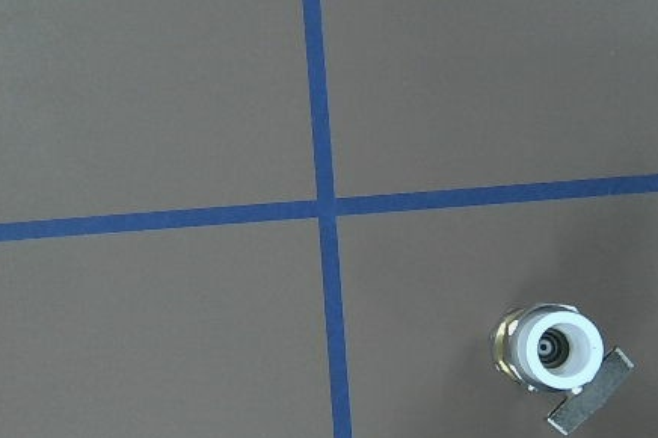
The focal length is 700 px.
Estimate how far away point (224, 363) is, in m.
0.392
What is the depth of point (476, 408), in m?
0.392
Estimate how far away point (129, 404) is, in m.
0.392
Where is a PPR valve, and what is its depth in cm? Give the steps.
Location: (548, 348)
Endpoints: (525, 387), (592, 322)
Size in the image = √((592 − 525)² + (387 − 322)²) = 93 px
Physical size ≈ 4.2 cm
Distance from the camera = focal length × physical size ÷ size in the image = 700 × 4.2 ÷ 93 = 31.6 cm
